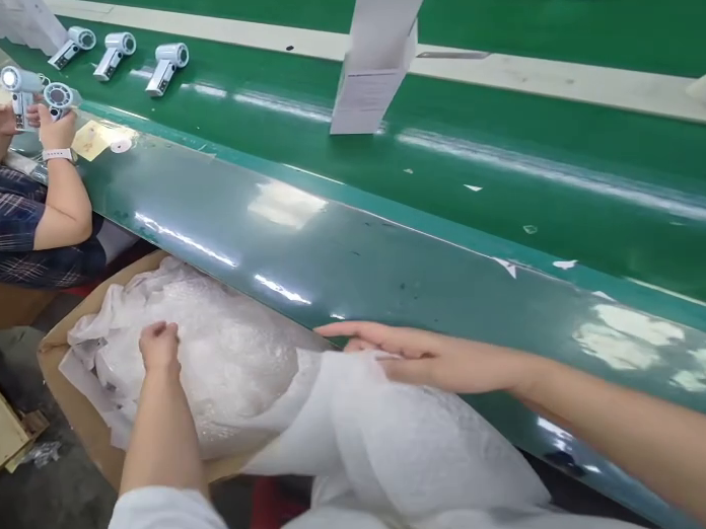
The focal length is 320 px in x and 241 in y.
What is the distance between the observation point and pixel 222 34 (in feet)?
2.177

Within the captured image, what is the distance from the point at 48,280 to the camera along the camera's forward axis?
557 mm

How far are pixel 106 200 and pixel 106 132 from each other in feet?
0.691

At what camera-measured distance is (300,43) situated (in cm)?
66.2

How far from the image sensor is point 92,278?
0.697 m

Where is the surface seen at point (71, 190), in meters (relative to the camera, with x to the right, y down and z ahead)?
(-0.500, -0.189, 0.454)

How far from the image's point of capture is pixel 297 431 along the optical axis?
0.331m

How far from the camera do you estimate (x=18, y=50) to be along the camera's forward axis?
1.869 ft

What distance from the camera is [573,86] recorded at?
2.271 ft

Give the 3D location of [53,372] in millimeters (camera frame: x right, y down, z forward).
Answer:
(-582, 326, 509)

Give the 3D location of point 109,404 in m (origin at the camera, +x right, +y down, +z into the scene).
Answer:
(-0.500, 0.439, 0.605)

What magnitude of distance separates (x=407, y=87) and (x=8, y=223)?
768 mm

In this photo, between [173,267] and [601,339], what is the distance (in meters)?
0.634

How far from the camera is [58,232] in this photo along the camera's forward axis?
42.3cm

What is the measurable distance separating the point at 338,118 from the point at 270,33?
0.395 meters

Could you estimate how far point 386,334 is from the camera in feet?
1.206

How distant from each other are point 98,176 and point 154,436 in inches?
25.59
